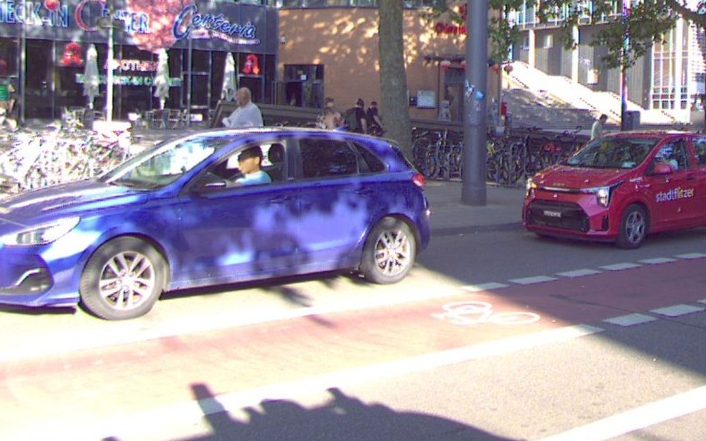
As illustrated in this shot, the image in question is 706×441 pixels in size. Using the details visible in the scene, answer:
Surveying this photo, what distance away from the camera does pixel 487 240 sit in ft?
37.3

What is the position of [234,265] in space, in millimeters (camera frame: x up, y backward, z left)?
(-349, -7574, 981)

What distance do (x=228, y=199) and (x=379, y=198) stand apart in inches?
61.9

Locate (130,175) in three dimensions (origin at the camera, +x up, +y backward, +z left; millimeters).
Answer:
(392, -7815, 1911)

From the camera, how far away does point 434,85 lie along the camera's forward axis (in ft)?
145

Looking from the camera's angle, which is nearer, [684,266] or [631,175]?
[684,266]

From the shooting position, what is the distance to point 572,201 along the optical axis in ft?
36.9

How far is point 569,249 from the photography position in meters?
10.6

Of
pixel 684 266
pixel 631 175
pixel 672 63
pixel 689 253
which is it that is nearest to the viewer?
pixel 684 266

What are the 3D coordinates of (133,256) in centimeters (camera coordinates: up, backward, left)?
(-26, -727, 174)

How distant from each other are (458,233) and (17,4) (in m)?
32.5

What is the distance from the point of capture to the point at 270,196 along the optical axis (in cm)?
775

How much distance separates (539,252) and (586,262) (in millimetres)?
819

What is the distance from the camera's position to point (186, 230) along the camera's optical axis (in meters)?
7.30

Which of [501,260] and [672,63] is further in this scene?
[672,63]

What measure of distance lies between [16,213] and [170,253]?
1.17 meters

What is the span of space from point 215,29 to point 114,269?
3859cm

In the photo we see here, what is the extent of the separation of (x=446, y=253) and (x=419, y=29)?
34.9m

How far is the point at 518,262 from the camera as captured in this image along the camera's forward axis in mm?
9666

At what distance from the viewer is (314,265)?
26.6 ft

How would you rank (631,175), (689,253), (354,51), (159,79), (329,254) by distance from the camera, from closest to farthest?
(329,254), (689,253), (631,175), (159,79), (354,51)

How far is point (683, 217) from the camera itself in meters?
11.7
